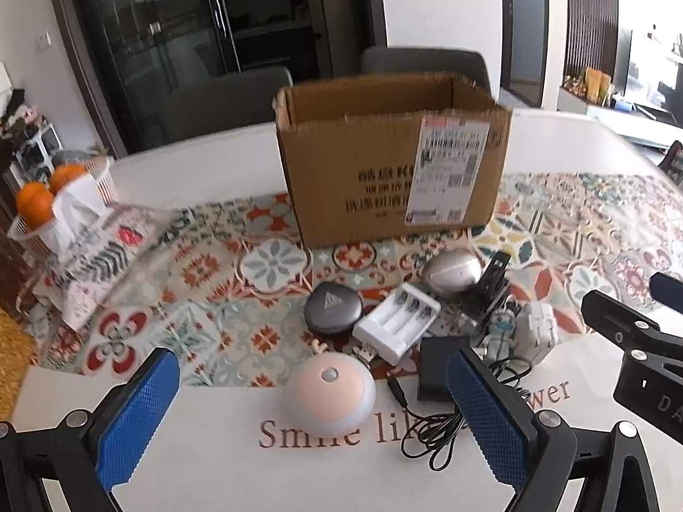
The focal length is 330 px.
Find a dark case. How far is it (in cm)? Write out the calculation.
Location: (333, 308)
Endpoints: (319, 336), (345, 285)
Apparent span = √((345 − 319)² + (336 − 285)²) = 57 px
Real span ≈ 5.4 cm
Distance from the camera = focal length × real span / apparent span = 330 × 5.4 / 57 = 31.3 cm
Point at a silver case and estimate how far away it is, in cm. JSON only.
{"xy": [453, 271], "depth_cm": 29.3}
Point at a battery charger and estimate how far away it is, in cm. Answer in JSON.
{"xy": [396, 322], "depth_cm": 28.3}
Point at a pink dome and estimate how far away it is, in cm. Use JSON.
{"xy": [328, 395], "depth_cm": 22.5}
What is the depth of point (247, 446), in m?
0.233
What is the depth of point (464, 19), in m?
1.089
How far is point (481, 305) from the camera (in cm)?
26.7
